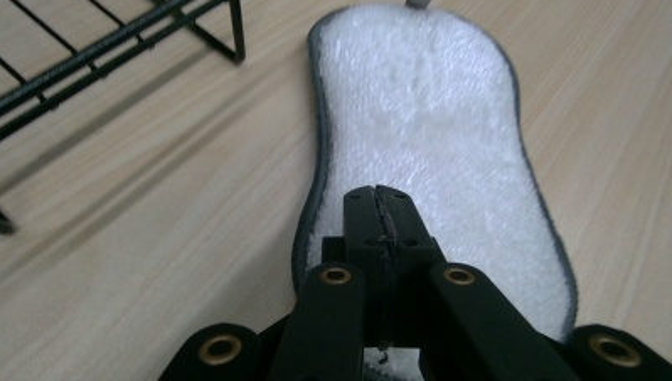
<question>What distance is there between the surface at [48, 371] and the surface at [113, 331]? Reply in plain English.</question>
<answer>Measured in 3D, the distance from the surface at [48, 371] to the surface at [113, 331] is 1.9 centimetres.</answer>
<question>If I drew a straight line from the surface at [263, 230] to the surface at [467, 91], how long would it be? Reply in plain English.</question>
<answer>Taking depth into account, the surface at [263, 230] and the surface at [467, 91] are 10.7 centimetres apart.</answer>
<question>Camera distance of the surface at [565, 260]? Reply in plain English.</question>
<answer>The camera sees the surface at [565, 260] at a depth of 14.0 centimetres.</answer>
<question>What's the depth of the surface at [48, 371] in this frame? Reply in plain English.</question>
<answer>The estimated depth of the surface at [48, 371] from the camera is 10.9 centimetres.</answer>
